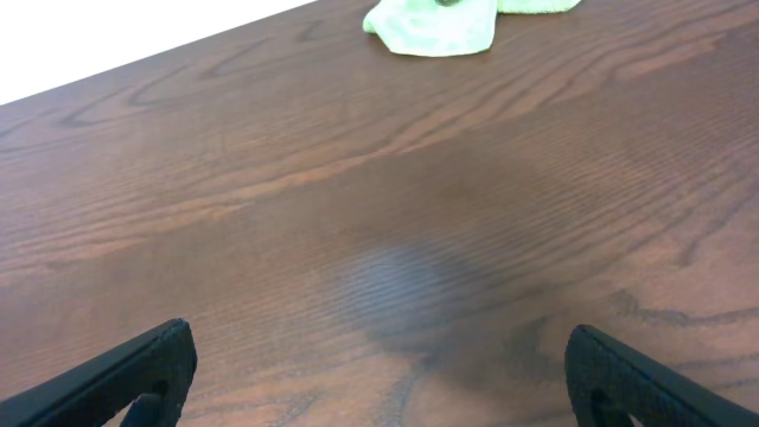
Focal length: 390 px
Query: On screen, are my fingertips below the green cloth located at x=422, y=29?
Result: Yes.
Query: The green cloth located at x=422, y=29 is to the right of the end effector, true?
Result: Yes.
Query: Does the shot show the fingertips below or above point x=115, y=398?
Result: Above.
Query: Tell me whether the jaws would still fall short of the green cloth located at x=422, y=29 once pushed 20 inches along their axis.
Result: No.
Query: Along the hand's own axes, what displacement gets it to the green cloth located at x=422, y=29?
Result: 2.0 inches to the right; 3.1 inches up; 16.5 inches forward.
